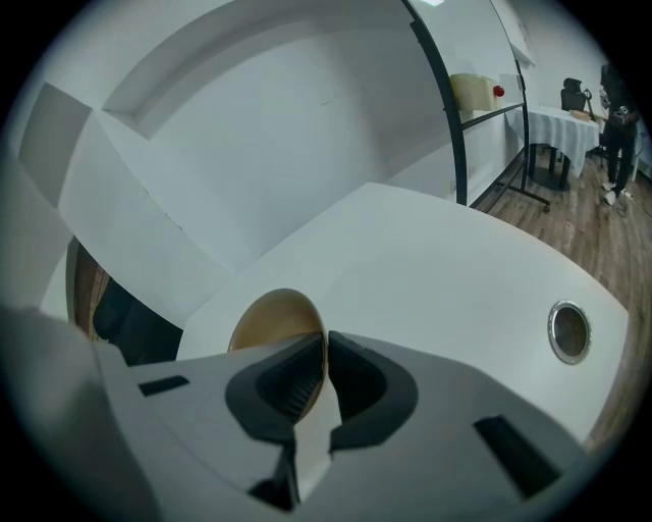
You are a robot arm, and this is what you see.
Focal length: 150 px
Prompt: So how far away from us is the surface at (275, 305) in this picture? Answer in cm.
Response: Its depth is about 14.7 cm.

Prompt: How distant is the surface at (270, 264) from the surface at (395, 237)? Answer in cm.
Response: They're about 29.5 cm apart.

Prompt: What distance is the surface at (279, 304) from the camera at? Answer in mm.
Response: 146 mm, roughly.

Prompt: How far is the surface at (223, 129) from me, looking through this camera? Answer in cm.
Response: Estimated at 34.1 cm.

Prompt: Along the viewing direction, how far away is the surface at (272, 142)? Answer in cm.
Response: Approximately 41.4 cm.

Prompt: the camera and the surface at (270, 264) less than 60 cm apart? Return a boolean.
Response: True

